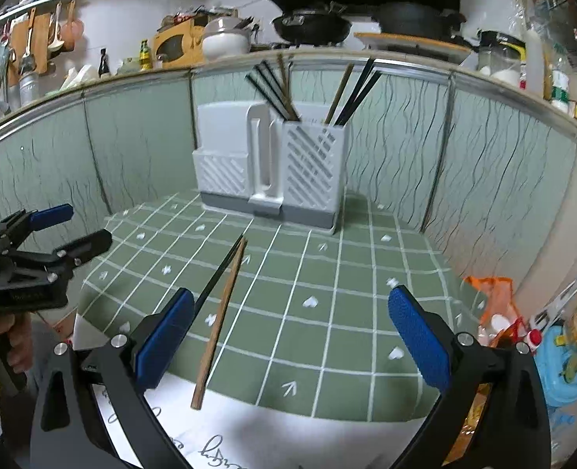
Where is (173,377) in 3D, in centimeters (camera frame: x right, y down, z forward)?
(-10.8, 13.7, 17.9)

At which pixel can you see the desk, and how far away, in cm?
(331, 326), 23.4 cm

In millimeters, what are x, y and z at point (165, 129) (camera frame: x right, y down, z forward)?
(-469, -395, 768)

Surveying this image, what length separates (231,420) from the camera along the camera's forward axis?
0.504 feet

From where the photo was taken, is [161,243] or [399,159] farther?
[399,159]

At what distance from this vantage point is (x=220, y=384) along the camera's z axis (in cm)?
18.1

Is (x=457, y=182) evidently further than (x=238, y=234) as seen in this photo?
Yes

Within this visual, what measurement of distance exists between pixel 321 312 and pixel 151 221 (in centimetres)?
33.5

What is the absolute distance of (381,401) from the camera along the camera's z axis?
6.45 inches

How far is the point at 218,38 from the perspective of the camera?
23.83 inches

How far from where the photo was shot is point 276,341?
0.727 ft

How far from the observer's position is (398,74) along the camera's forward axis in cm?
45.0

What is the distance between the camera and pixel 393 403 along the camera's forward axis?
16.0cm

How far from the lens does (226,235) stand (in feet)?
1.18

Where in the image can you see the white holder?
[276, 162]

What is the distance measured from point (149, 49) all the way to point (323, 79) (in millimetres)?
1151

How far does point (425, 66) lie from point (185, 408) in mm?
738

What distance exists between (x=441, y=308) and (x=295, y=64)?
68.1cm

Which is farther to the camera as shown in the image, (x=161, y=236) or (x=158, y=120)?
(x=158, y=120)
